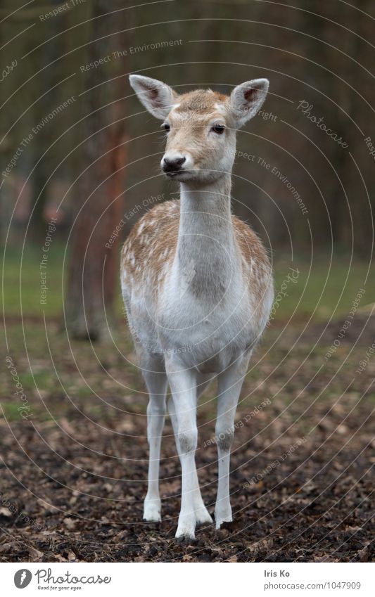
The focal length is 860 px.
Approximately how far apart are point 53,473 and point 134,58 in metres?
21.4

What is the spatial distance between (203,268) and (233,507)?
2.50m

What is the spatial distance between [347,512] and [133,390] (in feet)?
18.3

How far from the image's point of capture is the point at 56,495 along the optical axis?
8586 mm

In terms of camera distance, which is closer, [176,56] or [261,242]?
[261,242]

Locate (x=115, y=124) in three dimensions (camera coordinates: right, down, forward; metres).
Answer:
(-1.31, -3.15, 15.54)

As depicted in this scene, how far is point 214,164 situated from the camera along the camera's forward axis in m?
6.62

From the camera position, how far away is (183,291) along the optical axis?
6.93 meters

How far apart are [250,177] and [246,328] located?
3845 centimetres

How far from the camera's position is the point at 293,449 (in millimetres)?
10508

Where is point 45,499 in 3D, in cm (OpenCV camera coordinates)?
(-140, 198, 845)

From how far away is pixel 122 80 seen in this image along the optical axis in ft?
51.5

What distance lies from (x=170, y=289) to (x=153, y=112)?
157 cm

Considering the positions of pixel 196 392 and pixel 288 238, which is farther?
pixel 288 238

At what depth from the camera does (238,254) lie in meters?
7.27

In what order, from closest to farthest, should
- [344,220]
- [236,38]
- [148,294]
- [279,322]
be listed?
[148,294] < [279,322] < [236,38] < [344,220]

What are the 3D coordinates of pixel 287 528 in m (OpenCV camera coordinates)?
(0.86, 1.98, 7.36)

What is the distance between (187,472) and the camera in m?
6.99

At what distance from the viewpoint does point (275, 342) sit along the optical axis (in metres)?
16.7

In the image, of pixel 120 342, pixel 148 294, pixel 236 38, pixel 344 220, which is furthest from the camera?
pixel 344 220

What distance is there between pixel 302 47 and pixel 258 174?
13.0 meters

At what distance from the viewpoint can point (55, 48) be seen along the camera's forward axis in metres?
30.8

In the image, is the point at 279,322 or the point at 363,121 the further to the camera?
the point at 363,121
